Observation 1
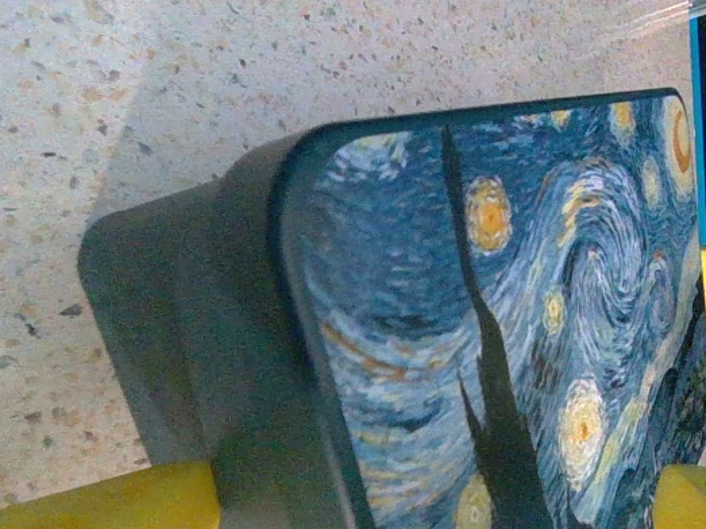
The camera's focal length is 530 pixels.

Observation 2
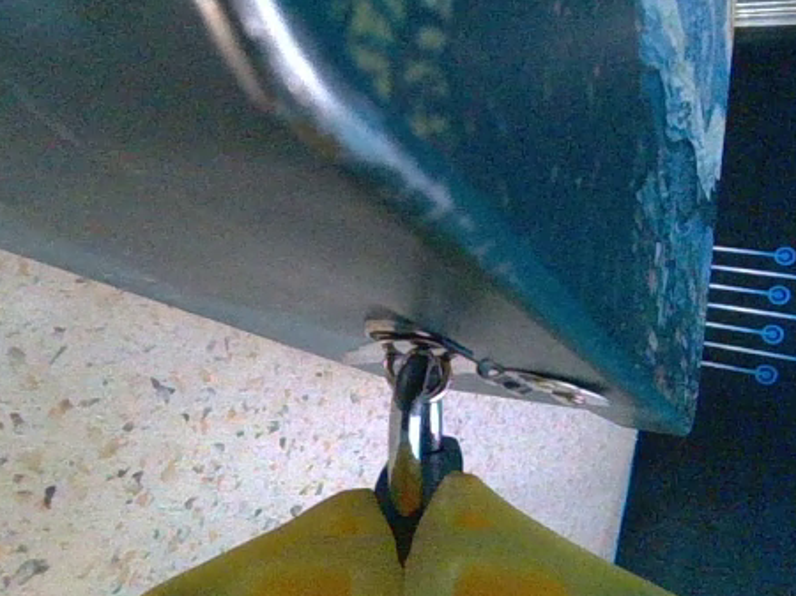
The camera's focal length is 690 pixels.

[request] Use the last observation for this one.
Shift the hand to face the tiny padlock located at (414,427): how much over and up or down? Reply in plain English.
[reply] 0.1 cm to the right and 1.6 cm up in the gripper's own frame.
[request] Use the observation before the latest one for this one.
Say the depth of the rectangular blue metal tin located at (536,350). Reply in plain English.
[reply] 9.7 cm from the camera.
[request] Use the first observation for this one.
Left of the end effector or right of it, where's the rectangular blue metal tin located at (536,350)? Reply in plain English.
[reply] The answer is right.
